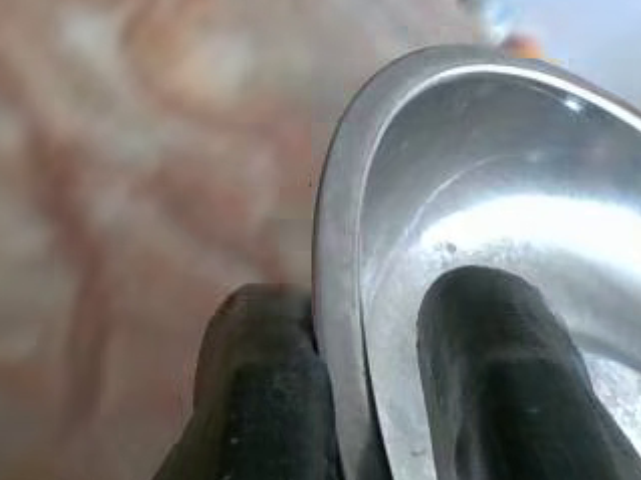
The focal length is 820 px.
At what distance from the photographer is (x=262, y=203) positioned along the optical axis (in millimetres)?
294

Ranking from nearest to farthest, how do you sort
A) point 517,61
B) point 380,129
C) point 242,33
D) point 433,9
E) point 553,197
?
1. point 380,129
2. point 517,61
3. point 553,197
4. point 242,33
5. point 433,9

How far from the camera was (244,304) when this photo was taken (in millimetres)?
93

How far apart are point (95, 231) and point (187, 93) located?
10.0 cm

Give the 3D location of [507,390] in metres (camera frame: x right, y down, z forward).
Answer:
(0.017, 0.014, 0.072)

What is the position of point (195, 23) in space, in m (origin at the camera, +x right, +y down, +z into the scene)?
(-0.052, -0.090, 0.344)

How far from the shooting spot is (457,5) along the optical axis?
839 mm

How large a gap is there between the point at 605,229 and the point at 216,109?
164 millimetres

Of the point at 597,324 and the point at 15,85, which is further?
the point at 15,85

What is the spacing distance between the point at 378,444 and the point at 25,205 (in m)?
0.150

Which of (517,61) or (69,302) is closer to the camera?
(517,61)

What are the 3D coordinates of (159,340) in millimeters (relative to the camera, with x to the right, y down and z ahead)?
(-41, 26, 208)

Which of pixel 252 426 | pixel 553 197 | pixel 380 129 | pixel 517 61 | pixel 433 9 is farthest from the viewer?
pixel 433 9

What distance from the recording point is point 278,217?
0.297m

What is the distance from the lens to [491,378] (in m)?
0.075

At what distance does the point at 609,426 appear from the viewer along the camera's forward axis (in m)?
0.069

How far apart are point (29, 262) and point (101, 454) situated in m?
0.051

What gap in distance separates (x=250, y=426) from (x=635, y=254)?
158 millimetres

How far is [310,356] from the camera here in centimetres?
8.1

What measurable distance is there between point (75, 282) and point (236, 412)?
0.142 metres

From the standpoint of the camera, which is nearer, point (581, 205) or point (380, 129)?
point (380, 129)

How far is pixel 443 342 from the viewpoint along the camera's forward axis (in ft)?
0.297

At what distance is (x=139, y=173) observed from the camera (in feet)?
0.815
